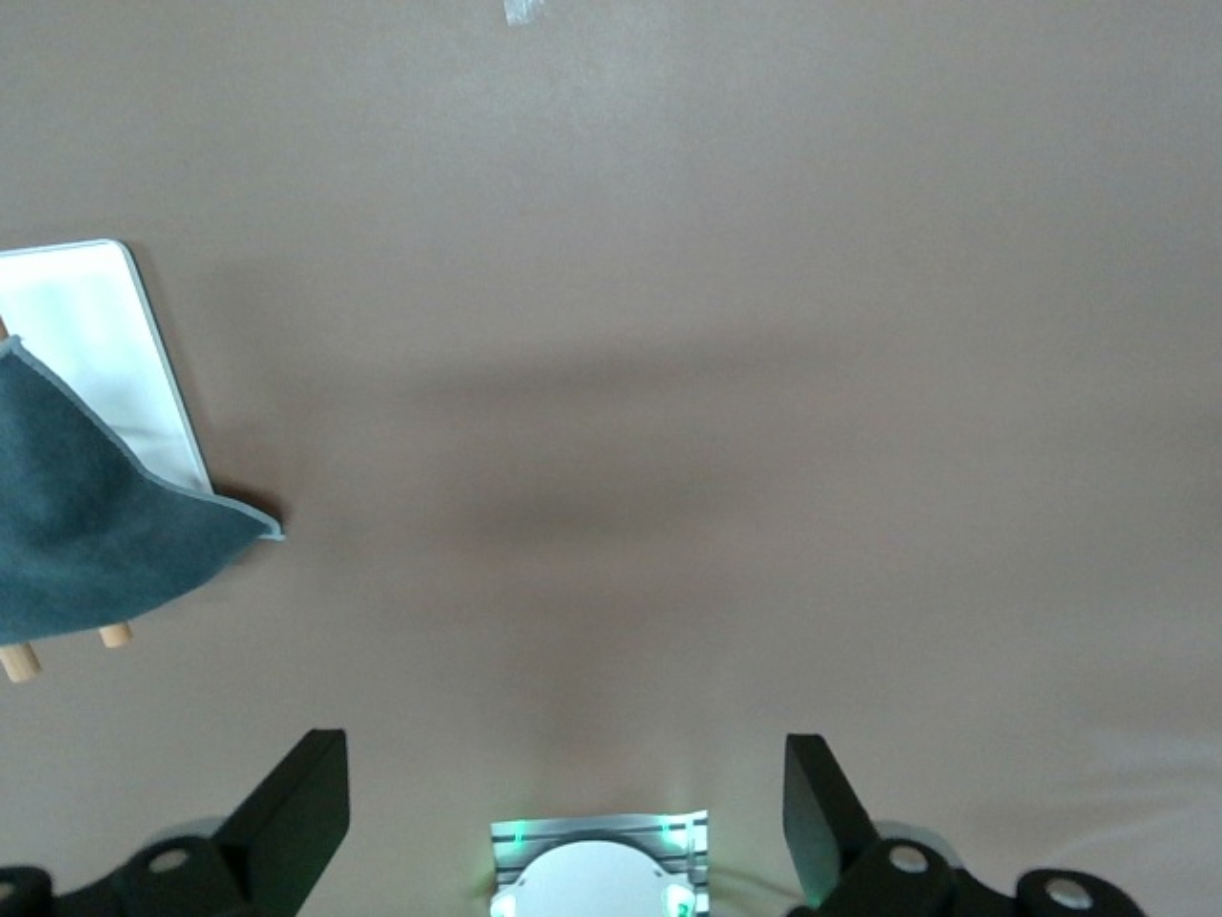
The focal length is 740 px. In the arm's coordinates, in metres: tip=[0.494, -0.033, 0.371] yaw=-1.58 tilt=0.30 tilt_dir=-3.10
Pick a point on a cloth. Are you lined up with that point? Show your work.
Cloth: pixel (86, 528)
Going straight down, the gripper lands at: (591, 352)
Error right in the image ≈ -0.298 m
Error up in the image ≈ -0.071 m
Image right, in the arm's axes = (cos(yaw), sin(yaw)) = (cos(-1.58), sin(-1.58)) = (-0.009, -1.000)
Image up, in the arm's axes = (-sin(yaw), cos(yaw)) = (1.000, -0.009)
Move = error right × image right + error up × image up = -0.298 × (-0.009, -1.000) + (-0.071) × (1.000, -0.009) = (-0.068, 0.299) m
New position = tip + move = (0.494, -0.033) + (-0.068, 0.299) = (0.426, 0.266) m
Distance to move = √((-0.068)² + 0.299²) = 0.307 m
Lined up (within 0.02 m)? 0.307 ≥ 0.02, so no
